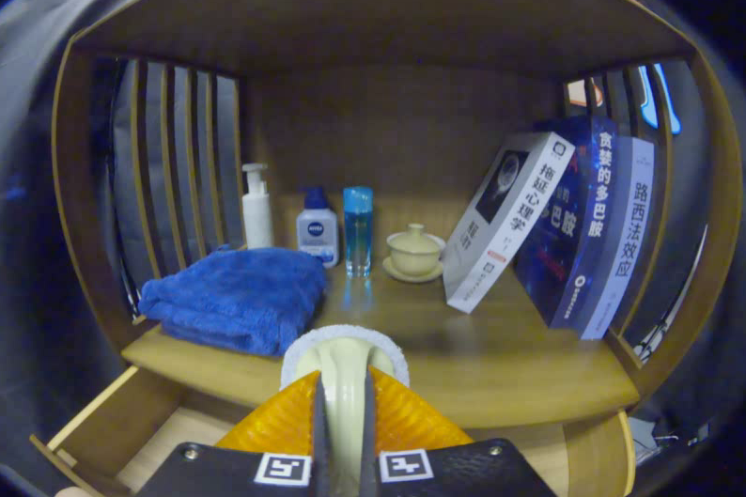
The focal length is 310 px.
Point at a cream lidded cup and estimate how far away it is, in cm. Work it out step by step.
Position in the image: (414, 251)
Edges: (388, 250), (440, 256)
Size in the image = √((440 − 388)² + (256 − 250)²) = 52 px
True size ≈ 6.7 cm
Distance = focal length × true size ÷ size in the image = 310 × 6.7 ÷ 52 = 39.9 cm
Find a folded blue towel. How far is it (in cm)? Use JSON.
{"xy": [239, 295], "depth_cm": 27.3}
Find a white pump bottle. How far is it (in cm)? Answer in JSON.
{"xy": [256, 210], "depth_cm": 43.2}
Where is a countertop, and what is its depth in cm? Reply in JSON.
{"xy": [488, 365], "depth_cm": 24.9}
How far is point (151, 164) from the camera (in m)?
0.541
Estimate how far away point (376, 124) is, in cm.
42.5
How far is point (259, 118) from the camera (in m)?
0.452
